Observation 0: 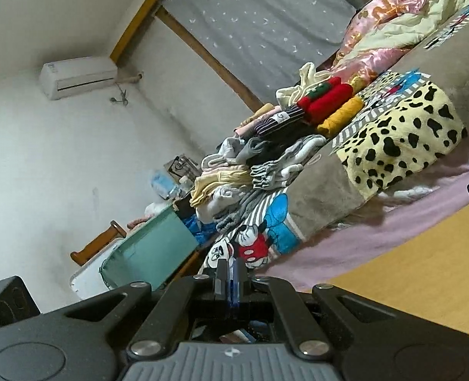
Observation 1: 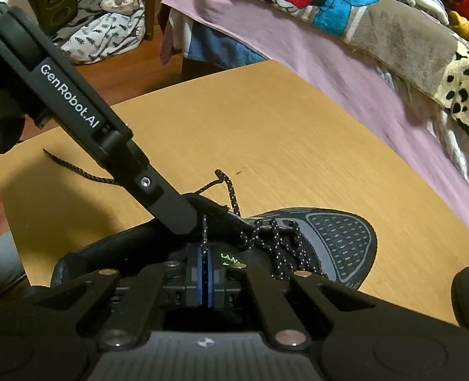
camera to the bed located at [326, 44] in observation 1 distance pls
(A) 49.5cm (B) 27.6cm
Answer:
(A) 49.5cm
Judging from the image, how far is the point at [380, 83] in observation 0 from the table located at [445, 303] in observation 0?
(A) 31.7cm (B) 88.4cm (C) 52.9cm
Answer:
(B) 88.4cm
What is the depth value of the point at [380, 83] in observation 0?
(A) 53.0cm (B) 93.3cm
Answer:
(B) 93.3cm
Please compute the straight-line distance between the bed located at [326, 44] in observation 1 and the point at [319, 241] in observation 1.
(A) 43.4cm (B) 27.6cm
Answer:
(A) 43.4cm
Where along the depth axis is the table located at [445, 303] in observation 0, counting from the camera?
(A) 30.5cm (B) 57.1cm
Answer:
(A) 30.5cm
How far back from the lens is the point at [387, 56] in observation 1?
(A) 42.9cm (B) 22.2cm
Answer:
(A) 42.9cm
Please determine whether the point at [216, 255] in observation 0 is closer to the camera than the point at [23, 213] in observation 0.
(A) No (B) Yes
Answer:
(B) Yes
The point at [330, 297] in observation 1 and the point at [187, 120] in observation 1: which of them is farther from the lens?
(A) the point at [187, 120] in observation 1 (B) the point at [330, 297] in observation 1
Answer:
(A) the point at [187, 120] in observation 1
